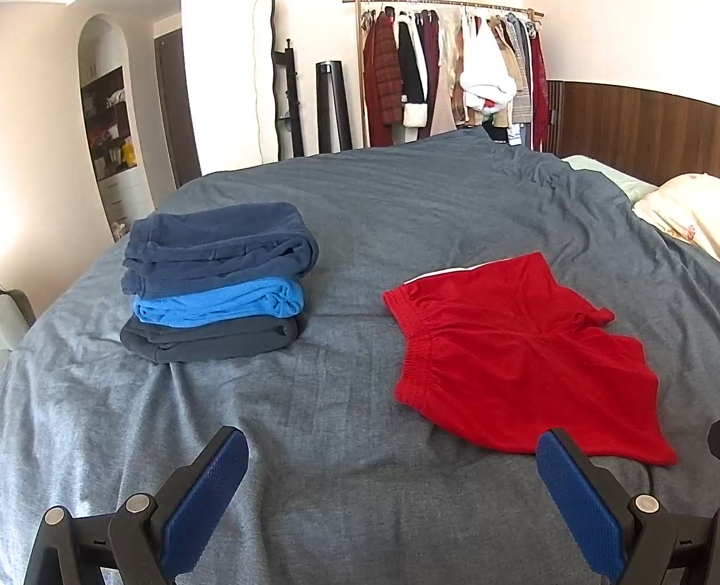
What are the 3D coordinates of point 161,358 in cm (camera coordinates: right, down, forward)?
(-26.7, 7.9, 40.8)

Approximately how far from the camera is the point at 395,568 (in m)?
0.174

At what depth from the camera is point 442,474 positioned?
0.254 meters

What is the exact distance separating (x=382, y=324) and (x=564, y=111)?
1663mm

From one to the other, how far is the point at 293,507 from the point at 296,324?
0.889 feet

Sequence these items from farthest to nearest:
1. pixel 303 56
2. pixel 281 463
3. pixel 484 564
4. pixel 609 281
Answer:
pixel 303 56 → pixel 609 281 → pixel 281 463 → pixel 484 564

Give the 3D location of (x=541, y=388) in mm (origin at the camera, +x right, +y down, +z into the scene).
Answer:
(175, 90, 297)

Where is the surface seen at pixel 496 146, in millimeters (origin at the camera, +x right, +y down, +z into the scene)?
(560, -638, 1321)

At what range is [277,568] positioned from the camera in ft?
0.558

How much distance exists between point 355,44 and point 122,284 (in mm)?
1800

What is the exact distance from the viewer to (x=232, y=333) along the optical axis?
40.9cm

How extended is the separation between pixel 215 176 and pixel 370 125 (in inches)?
30.32

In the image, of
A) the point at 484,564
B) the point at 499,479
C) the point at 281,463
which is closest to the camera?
the point at 484,564

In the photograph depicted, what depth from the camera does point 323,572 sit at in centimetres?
17.2

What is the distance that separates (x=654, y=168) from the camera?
2.832ft

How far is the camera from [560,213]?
726 mm

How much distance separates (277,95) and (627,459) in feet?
6.804

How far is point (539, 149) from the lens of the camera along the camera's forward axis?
61.95 inches

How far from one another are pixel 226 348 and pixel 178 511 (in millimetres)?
366

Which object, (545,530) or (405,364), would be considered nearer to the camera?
(545,530)

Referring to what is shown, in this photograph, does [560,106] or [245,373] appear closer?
[245,373]

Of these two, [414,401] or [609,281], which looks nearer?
[414,401]

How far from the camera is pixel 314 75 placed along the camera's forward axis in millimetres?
1680
